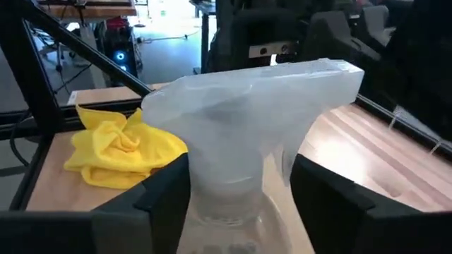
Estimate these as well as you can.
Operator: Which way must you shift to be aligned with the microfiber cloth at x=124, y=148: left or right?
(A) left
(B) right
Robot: A
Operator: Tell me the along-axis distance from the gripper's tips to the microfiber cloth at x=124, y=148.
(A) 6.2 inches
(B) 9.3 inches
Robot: B
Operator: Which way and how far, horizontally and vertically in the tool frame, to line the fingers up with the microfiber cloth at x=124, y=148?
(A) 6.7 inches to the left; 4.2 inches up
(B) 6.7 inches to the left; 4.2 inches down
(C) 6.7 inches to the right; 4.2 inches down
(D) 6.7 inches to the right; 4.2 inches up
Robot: B
